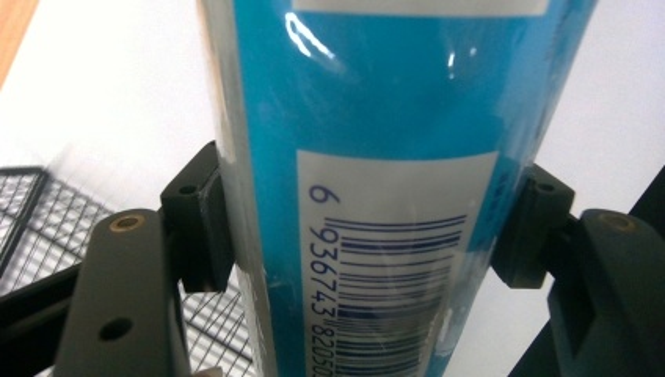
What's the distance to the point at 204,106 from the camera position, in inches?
11.1 inches.
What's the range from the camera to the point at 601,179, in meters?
0.269 meters.
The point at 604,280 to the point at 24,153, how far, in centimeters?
40.1 centimeters.
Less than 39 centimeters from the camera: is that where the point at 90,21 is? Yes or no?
Yes.
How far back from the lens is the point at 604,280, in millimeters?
62 millimeters.
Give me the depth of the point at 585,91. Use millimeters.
262 millimeters.
